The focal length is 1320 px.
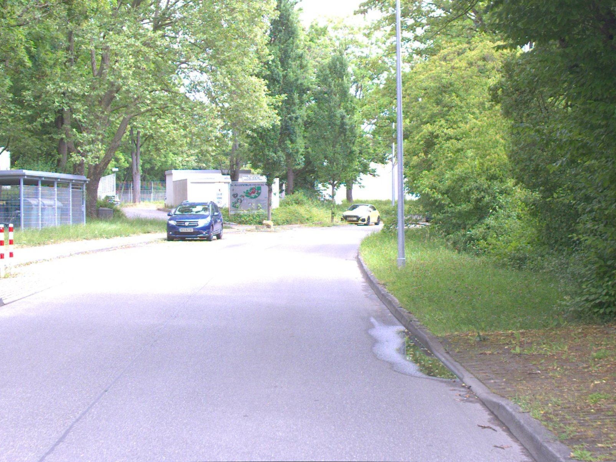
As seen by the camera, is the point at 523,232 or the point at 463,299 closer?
the point at 463,299

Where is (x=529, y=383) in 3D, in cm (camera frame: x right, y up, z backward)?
(185, -127, -1103)

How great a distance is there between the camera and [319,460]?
7.96 metres

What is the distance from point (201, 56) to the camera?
58090 mm

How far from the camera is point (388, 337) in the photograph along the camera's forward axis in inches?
614

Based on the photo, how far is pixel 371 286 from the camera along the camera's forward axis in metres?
25.6

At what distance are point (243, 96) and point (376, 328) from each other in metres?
43.8

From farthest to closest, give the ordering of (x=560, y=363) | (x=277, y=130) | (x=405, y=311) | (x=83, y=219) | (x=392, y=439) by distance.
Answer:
(x=277, y=130), (x=83, y=219), (x=405, y=311), (x=560, y=363), (x=392, y=439)

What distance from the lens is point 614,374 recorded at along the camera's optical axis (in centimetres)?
1113

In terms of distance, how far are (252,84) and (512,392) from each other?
5117 centimetres

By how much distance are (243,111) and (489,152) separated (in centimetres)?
3296

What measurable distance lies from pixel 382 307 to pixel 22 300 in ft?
17.7

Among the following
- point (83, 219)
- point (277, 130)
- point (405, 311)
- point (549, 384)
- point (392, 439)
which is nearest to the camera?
point (392, 439)

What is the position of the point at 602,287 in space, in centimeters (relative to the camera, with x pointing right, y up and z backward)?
(335, -64, -1507)

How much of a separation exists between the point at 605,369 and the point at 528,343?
2.06m

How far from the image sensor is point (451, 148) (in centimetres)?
3368

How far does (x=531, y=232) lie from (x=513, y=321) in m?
12.9

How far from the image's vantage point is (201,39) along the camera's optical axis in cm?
6119

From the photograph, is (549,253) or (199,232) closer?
(549,253)

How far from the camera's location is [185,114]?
5892 cm

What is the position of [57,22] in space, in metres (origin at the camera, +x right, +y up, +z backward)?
(-8.62, 7.13, -45.26)

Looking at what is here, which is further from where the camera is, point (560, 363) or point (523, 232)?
point (523, 232)

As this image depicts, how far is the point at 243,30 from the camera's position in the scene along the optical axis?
2305 inches
